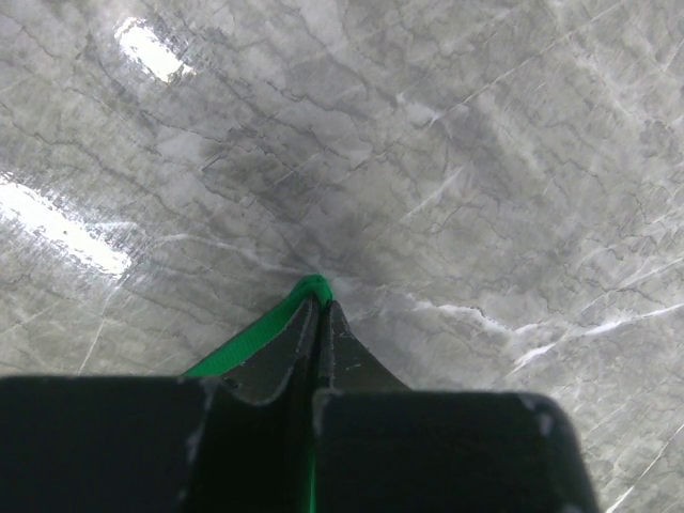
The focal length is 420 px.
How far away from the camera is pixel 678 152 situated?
0.572ft

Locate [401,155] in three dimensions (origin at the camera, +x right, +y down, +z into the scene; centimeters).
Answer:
(2.1, -3.6, 14.4)

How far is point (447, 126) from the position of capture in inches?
5.71

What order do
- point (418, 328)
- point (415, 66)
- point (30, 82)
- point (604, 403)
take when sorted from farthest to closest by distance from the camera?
1. point (604, 403)
2. point (418, 328)
3. point (415, 66)
4. point (30, 82)

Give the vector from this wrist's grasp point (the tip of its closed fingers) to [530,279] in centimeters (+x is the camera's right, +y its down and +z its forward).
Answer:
(8.6, -0.9, 2.7)

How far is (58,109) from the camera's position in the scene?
11.5cm

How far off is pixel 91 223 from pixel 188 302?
0.039m

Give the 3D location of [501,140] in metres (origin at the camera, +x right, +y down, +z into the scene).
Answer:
(0.059, -0.043, 0.152)

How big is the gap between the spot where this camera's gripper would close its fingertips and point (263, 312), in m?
0.022

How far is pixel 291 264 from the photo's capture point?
0.147 meters

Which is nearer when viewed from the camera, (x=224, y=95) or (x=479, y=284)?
(x=224, y=95)

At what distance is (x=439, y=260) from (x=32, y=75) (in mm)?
140

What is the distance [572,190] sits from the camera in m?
0.167

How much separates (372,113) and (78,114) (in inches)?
3.42

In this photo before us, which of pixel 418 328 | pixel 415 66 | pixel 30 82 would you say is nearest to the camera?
pixel 30 82

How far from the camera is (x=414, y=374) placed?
0.177m

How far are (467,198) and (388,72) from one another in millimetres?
54

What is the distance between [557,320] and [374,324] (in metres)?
0.088

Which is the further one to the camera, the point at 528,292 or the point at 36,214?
the point at 528,292

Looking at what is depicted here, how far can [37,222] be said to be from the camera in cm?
12.3

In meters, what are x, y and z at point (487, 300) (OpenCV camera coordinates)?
(0.062, 0.017, 0.174)

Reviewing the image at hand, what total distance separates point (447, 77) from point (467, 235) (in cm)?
5.8

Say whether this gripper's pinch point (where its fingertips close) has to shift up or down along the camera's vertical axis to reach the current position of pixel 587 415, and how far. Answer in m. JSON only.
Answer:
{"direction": "down", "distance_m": 0.064}

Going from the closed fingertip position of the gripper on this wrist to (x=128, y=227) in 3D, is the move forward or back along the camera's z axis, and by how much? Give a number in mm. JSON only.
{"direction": "back", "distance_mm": 20}

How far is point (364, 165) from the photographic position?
0.466ft

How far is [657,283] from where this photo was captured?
0.645 ft

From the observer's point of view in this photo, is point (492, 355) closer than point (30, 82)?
No
